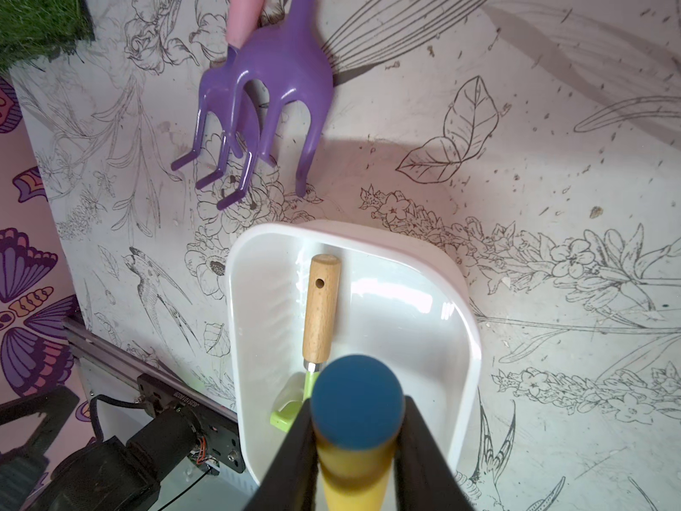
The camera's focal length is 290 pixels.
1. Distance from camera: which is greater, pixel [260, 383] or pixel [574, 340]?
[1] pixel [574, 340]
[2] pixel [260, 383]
2
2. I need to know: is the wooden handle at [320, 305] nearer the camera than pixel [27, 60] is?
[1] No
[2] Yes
2
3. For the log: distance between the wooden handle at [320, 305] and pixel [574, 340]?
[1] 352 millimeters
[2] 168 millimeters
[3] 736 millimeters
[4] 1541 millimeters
2
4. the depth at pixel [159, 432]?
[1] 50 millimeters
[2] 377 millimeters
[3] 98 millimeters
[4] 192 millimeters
2
